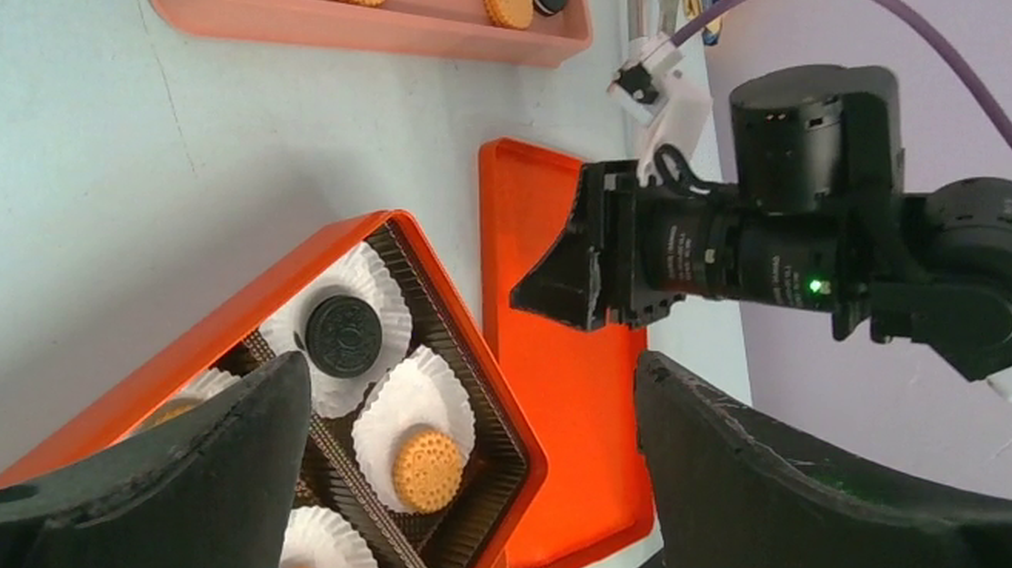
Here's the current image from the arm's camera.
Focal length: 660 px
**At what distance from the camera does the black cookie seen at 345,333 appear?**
About 37.4 cm

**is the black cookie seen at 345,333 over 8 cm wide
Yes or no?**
No

